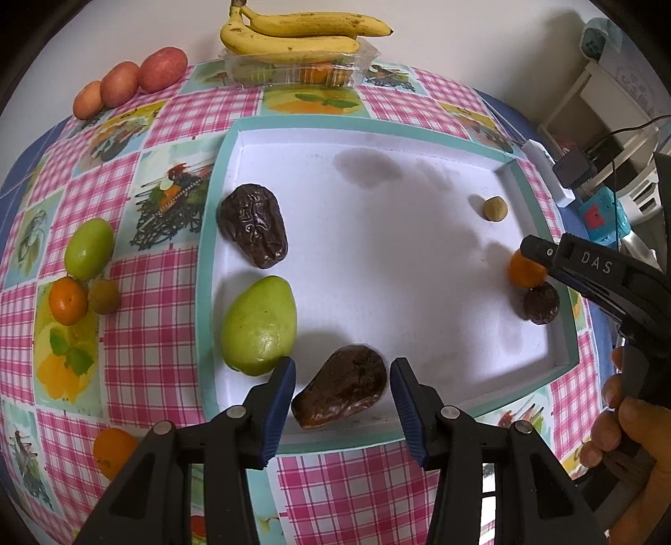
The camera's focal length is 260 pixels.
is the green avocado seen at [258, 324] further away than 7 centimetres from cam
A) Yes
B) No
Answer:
A) Yes
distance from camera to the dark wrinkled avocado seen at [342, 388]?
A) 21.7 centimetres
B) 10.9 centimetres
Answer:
B) 10.9 centimetres
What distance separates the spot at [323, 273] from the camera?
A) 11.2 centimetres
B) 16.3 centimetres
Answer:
B) 16.3 centimetres
